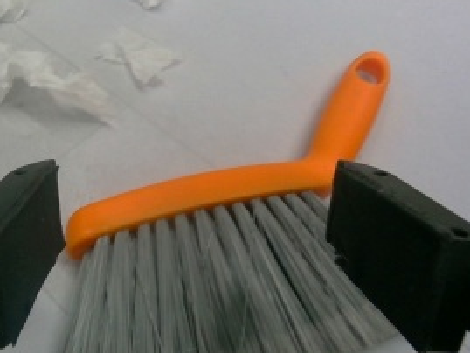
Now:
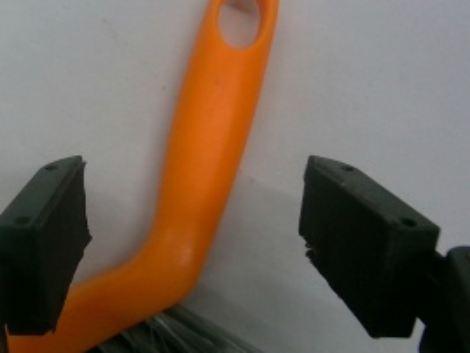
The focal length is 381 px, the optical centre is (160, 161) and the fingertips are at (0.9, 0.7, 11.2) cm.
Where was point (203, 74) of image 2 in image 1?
[347, 88]
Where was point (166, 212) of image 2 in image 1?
[318, 146]
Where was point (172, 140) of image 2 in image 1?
[323, 117]
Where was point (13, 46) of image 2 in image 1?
[226, 63]
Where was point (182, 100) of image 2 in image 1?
[331, 100]
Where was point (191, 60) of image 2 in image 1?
[338, 85]
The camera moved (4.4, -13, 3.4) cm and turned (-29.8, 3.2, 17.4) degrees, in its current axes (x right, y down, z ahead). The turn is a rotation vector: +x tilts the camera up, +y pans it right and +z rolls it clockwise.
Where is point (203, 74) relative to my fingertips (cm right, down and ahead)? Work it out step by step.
Match in image 1: (347, 88)
Lens distortion: small
Corrected for the turn = (347, 88) rotated by (29.8, -3.2, -17.4) degrees = (304, -233)
Shift in y = -233 − 74 = -307 px
Pixels from centre = -233 − 161 = -394 px
Depth = (focal length × move down − pixels from centre × move ahead) / shift = (381 × (-13) − (-394) × 3.4) / (-307) = (-4953 − (-1339.6)) / (-307) = -3613.4 / (-307) = 11.8 cm
Right of the camera = (x − centre x) × depth / focal length = (203 − 160) × 11.8 / 381 = 1.3 cm
Down from the camera = (y − centre y) × depth / focal length = (74 − 161) × 11.8 / 381 = -2.7 cm
Offset = (right, down, depth) − fingertips = (1.3, -2.7, 11.8) − (0.9, 0.7, 11.2) = (0.4, -3.4, 0.6) cm
Between the fingers? no
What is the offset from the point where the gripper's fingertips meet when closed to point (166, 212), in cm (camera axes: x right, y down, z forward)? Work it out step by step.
Match in image 1: (318, 146)
Lens distortion: small
Corrected for the turn = (318, 146) rotated by (29.8, -3.2, -17.4) degrees = (276, -129)
Shift in y = -129 − 212 = -341 px
Pixels from centre = -129 − 161 = -290 px
Depth = (focal length × move down − pixels from centre × move ahead) / shift = (381 × (-13) − (-290) × 3.4) / (-341) = (-4953 − (-986)) / (-341) = -3967 / (-341) = 11.6 cm
Right of the camera = (x − centre x) × depth / focal length = (166 − 160) × 11.6 / 381 = 0.2 cm
Down from the camera = (y − centre y) × depth / focal length = (212 − 161) × 11.6 / 381 = 1.6 cm
Offset = (right, down, depth) − fingertips = (0.2, 1.6, 11.6) − (0.9, 0.7, 11.2) = (-0.7, 0.9, 0.4) cm
Between the fingers? yes
